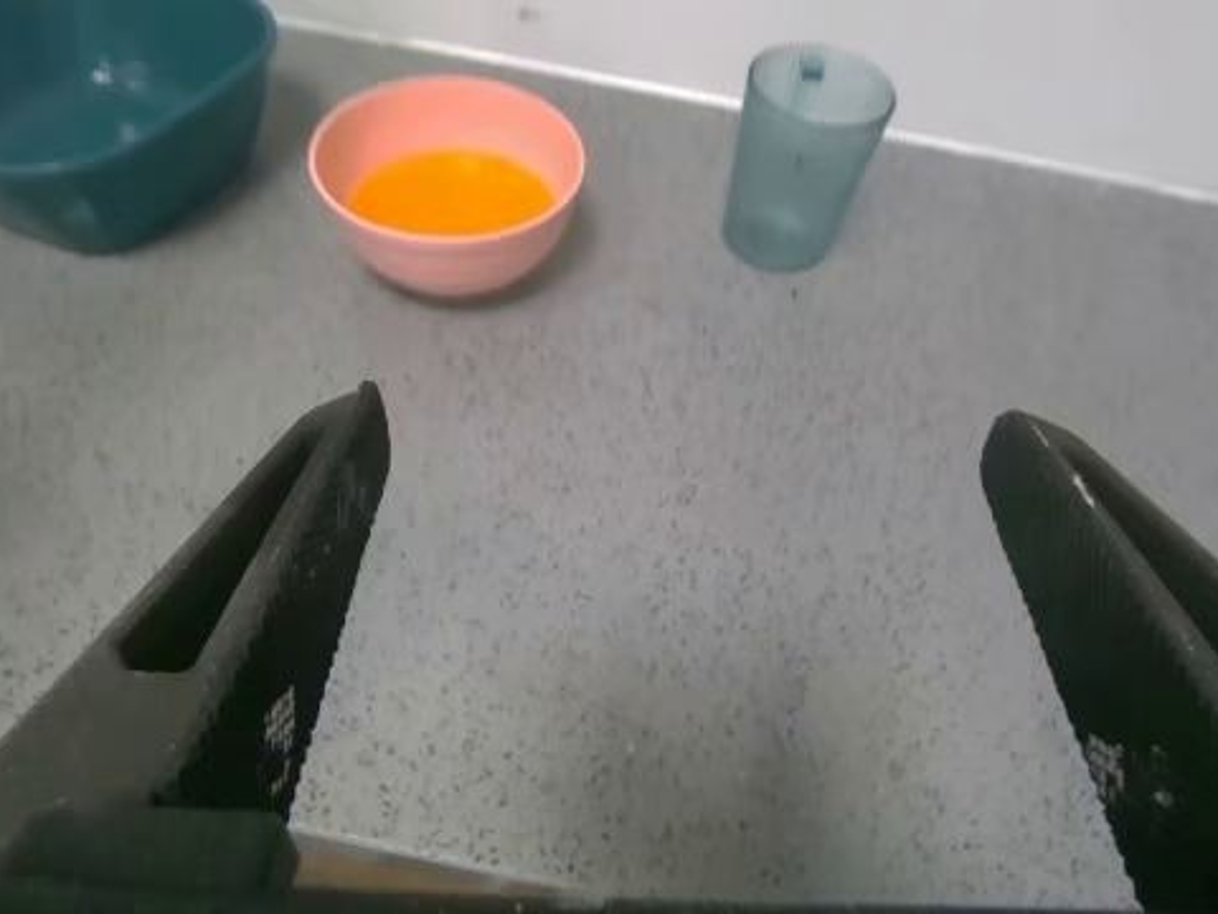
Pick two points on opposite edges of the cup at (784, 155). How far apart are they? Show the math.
Real span ≈ 7.3 cm
Edges: (737, 147), (865, 169)
Apparent span = √((865 − 737)² + (169 − 147)²) = 130 px
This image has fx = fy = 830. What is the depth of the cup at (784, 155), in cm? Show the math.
Depth = focal length × real span ÷ apparent span = 830 × 7.3 ÷ 130 = 46.6 cm
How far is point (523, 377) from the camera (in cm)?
45.7
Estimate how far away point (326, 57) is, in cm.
62.7
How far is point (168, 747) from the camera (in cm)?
6.7
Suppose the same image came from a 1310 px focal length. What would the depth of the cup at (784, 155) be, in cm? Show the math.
Depth = focal length × real span ÷ apparent span = 1310 × 7.3 ÷ 130 = 73.6 cm
